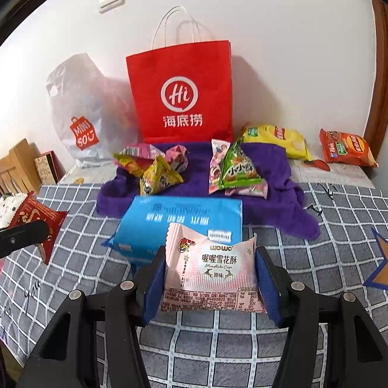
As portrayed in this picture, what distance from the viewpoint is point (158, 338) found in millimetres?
153

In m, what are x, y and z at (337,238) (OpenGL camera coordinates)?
(0.218, -0.066, -0.213)

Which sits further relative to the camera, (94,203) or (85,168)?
(85,168)

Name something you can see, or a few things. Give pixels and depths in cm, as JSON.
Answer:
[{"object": "green packet", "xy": [238, 170], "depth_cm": 29.0}, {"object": "pale pink snack packet", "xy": [212, 268], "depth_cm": 9.2}, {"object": "grey checked bedspread", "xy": [342, 226], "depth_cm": 22.8}]

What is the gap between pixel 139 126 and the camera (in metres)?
0.470

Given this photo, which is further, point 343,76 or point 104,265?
point 343,76

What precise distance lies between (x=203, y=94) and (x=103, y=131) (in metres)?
0.257

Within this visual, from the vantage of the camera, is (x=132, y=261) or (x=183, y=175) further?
(x=183, y=175)

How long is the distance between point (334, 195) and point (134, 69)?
0.496 meters

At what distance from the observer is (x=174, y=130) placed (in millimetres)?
424

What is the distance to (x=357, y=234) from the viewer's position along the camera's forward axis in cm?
21.0

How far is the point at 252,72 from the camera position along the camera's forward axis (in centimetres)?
38.6

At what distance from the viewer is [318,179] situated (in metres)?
0.333

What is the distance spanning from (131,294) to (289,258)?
0.706 ft

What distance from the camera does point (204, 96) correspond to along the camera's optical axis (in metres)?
0.355

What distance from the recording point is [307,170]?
35.7cm

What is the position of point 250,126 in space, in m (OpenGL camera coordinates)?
(0.144, 0.179, -0.443)

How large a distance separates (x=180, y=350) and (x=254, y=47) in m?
0.594
